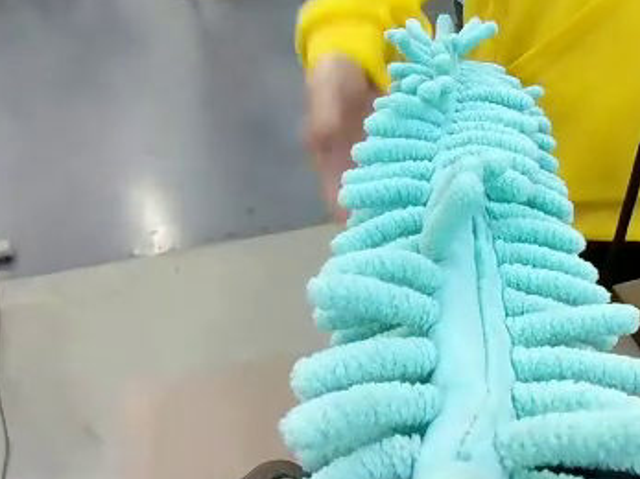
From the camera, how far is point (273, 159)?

2.2 meters

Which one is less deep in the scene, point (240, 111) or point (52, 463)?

Point (52, 463)

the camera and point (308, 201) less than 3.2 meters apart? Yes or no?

Yes

